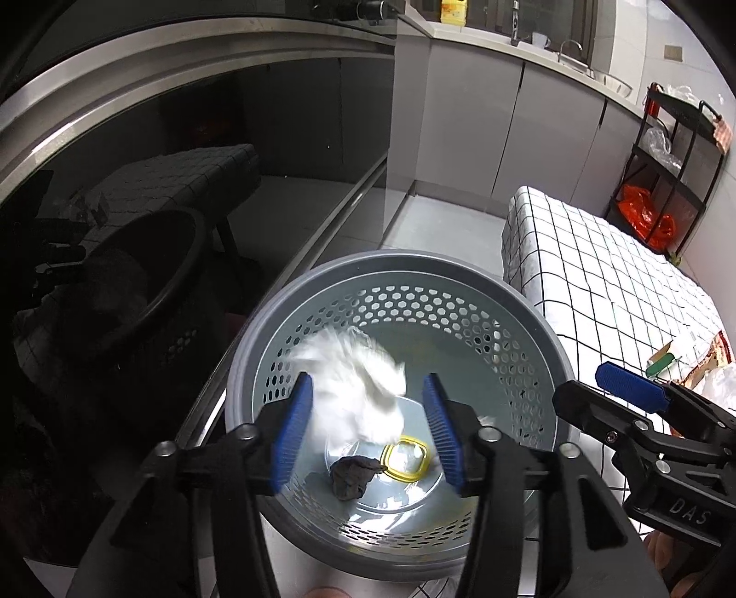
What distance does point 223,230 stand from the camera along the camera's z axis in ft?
0.729

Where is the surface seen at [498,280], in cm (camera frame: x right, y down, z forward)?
(12.1, -2.6, 24.3)

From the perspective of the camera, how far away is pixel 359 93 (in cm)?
36.5

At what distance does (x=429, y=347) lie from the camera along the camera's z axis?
33.2cm

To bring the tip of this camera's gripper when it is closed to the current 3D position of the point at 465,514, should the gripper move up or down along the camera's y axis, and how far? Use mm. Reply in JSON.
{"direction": "down", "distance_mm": 149}

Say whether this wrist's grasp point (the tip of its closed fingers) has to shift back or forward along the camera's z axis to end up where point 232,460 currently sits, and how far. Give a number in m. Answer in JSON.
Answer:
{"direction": "back", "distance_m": 0.067}

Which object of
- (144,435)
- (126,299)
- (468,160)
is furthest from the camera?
(468,160)

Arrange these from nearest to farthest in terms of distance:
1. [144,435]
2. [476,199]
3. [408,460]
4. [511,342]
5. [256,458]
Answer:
[256,458]
[144,435]
[511,342]
[408,460]
[476,199]

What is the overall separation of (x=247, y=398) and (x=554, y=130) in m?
1.247

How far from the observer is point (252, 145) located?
21.2 cm

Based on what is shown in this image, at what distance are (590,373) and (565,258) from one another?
18.2 centimetres

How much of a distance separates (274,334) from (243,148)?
0.549 feet

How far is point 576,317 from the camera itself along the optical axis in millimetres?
248

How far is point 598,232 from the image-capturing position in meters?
0.375

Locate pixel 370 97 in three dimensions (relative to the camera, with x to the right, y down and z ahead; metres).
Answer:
(0.004, -0.388, 0.415)

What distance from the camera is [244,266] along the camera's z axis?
0.270m

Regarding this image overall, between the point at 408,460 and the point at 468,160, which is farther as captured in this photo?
the point at 468,160

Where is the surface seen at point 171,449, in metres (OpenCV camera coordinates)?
(-0.063, 0.045, 0.065)

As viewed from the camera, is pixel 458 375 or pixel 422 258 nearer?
pixel 422 258

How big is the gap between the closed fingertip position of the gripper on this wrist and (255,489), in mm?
77

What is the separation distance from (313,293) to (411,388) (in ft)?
0.715

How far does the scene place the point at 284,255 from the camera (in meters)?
0.339

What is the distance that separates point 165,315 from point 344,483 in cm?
27.5

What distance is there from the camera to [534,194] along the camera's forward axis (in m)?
0.431

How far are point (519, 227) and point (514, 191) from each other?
0.827m

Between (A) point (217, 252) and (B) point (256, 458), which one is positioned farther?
(A) point (217, 252)

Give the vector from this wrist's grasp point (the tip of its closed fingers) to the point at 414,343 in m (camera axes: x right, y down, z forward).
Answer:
(0.055, 0.008, 0.205)
